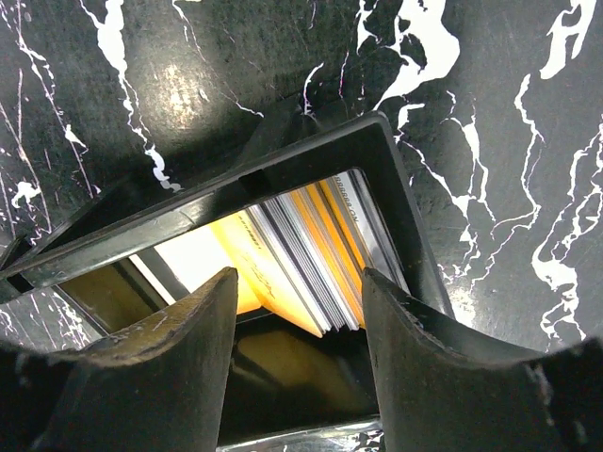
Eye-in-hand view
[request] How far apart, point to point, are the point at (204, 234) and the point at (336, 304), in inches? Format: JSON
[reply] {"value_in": 3}
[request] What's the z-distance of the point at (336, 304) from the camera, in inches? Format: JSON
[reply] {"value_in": 6}
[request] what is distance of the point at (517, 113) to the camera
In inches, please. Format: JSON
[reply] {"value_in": 6}
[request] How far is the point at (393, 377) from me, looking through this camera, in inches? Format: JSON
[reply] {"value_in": 4}
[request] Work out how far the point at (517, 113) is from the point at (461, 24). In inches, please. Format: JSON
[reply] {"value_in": 2}
